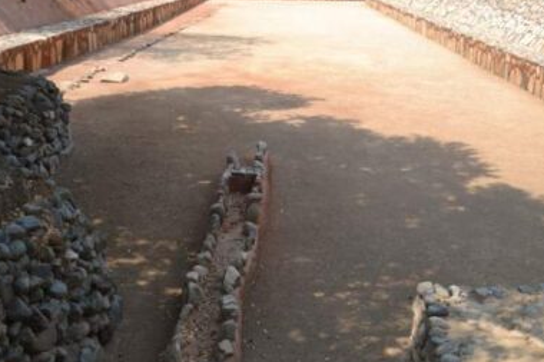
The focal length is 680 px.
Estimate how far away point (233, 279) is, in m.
5.04
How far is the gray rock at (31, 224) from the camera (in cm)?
394.5
